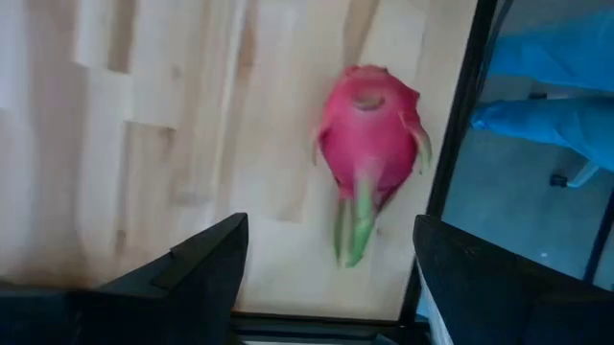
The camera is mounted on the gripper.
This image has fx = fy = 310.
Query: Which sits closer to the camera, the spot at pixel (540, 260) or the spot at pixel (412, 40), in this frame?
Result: The spot at pixel (412, 40)
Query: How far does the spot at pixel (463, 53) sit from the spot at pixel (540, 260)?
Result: 155.5 centimeters
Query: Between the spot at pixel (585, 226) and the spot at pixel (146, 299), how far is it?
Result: 195.4 centimeters
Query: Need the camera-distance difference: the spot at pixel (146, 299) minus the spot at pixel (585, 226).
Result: -140.6 centimeters
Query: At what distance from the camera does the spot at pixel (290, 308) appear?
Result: 34.0 centimeters
